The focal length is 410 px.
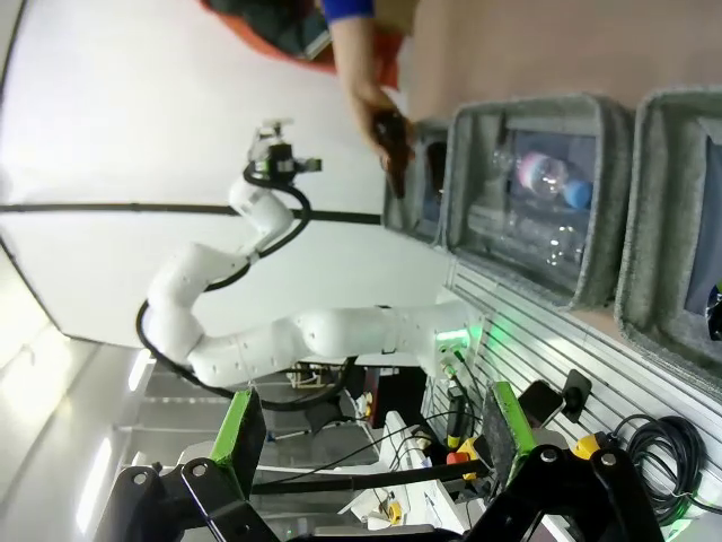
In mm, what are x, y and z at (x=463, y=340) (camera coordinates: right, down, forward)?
(231, 140, 911)

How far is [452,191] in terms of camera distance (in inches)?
23.34

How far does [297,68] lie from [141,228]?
75.1 cm

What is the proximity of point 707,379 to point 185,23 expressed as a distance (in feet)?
4.809

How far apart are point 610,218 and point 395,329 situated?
0.640m

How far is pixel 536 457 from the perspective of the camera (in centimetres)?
9.8

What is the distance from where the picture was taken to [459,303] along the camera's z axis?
3.091ft

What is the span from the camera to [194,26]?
1059 millimetres

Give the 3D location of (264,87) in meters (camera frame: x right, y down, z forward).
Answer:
(-0.309, -0.607, 1.185)

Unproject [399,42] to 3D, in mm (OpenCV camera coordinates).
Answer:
(124, -769, 1183)

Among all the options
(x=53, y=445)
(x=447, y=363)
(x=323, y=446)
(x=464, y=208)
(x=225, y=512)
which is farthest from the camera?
(x=323, y=446)

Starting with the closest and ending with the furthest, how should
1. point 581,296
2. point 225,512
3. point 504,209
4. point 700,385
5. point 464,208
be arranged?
point 225,512 < point 700,385 < point 581,296 < point 504,209 < point 464,208

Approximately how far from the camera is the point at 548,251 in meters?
0.417

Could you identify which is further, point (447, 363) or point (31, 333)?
point (31, 333)

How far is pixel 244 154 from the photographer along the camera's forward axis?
1258 mm

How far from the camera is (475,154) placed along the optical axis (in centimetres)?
58.2

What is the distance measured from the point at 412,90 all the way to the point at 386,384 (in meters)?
1.403

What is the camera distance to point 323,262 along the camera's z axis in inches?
57.72

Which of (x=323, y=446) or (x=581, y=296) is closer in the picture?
(x=581, y=296)

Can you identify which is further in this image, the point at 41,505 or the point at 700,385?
the point at 41,505

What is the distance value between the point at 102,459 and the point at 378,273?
91.76 inches

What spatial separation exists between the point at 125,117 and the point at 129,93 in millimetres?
83

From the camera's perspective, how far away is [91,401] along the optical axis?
7.518 feet
